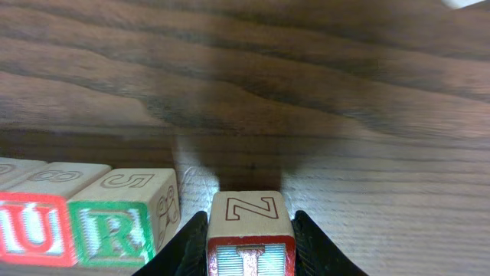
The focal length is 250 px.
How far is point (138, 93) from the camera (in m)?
0.106
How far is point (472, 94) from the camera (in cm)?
10.0
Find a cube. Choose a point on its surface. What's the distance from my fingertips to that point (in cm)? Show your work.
Where the fingertips would meet: pixel (244, 226), depth ≈ 9.5 cm
Cube: pixel (250, 249), depth ≈ 7.9 cm
Forward = object depth − fingertip depth = 7.9 − 9.5 = -1.6 cm
Right of the fingertips ≈ 0.2 cm
Down from the fingertips ≈ 0.2 cm
Distance = √(forward² + right² + down²) = √((-1.6)² + 0.2² + 0.2²) = 1.6 cm
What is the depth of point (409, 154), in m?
0.108
